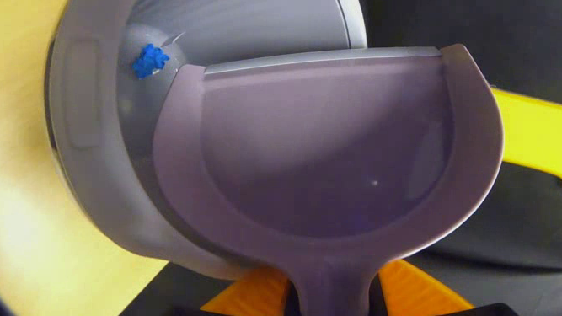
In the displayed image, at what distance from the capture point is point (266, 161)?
0.17 metres

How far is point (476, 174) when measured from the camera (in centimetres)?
11.5

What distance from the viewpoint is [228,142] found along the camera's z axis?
7.02 inches

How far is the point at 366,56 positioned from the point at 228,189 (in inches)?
5.39

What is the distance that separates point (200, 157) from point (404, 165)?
13.1cm

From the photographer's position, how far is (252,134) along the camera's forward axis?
17.7 cm

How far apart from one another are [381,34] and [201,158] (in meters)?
0.33

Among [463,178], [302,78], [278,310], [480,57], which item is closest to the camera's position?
[278,310]

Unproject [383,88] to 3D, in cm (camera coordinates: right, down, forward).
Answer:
(6.7, -5.3, 16.4)

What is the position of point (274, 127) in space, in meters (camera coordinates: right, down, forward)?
(-0.005, -0.022, 0.175)

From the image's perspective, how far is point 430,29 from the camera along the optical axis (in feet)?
0.96

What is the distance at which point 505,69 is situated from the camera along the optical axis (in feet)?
0.84

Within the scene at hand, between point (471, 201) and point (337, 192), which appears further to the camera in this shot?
point (337, 192)

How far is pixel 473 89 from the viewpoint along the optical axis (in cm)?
13.1

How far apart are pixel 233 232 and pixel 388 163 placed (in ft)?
0.33

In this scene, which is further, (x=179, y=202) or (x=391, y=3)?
(x=391, y=3)

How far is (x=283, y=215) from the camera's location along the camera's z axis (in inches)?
6.24

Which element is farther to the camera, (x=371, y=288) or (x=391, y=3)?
(x=391, y=3)

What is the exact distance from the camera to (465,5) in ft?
0.78

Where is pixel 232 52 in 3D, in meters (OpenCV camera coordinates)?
(-0.043, -0.094, 0.201)

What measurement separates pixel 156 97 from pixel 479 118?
242mm

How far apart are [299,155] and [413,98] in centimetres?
8.7

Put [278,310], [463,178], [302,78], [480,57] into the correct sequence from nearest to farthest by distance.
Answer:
[278,310] < [463,178] < [302,78] < [480,57]
